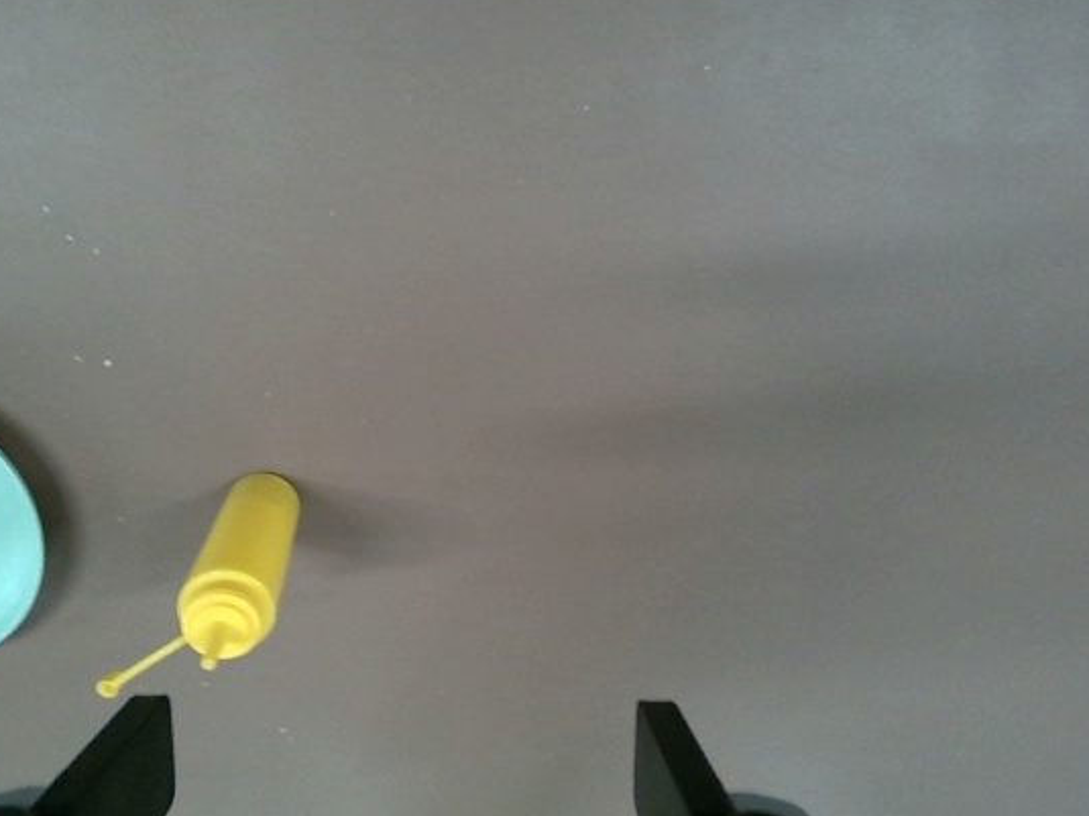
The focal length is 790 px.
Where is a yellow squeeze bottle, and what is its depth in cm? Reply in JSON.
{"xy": [226, 605], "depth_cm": 38.3}
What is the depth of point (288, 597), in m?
0.55
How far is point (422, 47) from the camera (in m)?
0.44
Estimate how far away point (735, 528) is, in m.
0.55
